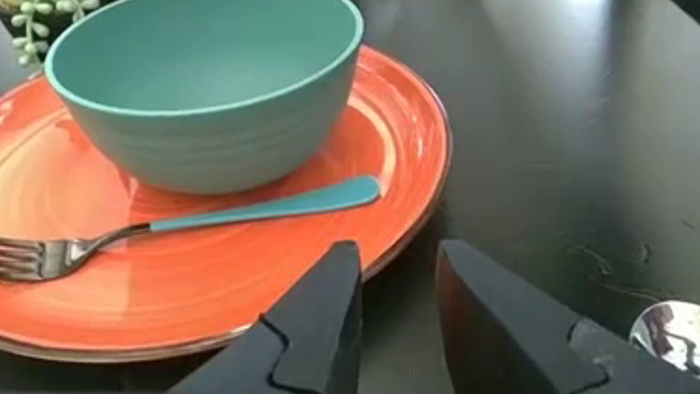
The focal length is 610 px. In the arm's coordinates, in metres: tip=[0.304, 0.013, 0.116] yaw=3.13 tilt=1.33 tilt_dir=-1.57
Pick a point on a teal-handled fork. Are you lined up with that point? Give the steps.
Teal-handled fork: at (149, 229)
Spot straight below the gripper: below the image
Gap right in the image ≈ -0.111 m
Gap up in the image ≈ 0.137 m
Image right, in the arm's axes = (cos(yaw), sin(yaw)) = (cos(3.13), sin(3.13)) = (-1.000, 0.012)
Image up, in the arm's axes = (-sin(yaw), cos(yaw)) = (-0.012, -1.000)
Move = gap right * image right + gap up * image up = -0.111 * (-1.000, 0.012) + 0.137 * (-0.012, -1.000) = (0.109, -0.138) m
Goal = tip + move = (0.304, 0.013) + (0.109, -0.138) = (0.413, -0.125) m
Length of the move = sqrt(0.109^2 + (-0.138)^2) = 0.176 m
Lined up (within 0.02 m)? 0.176 >= 0.02, so no
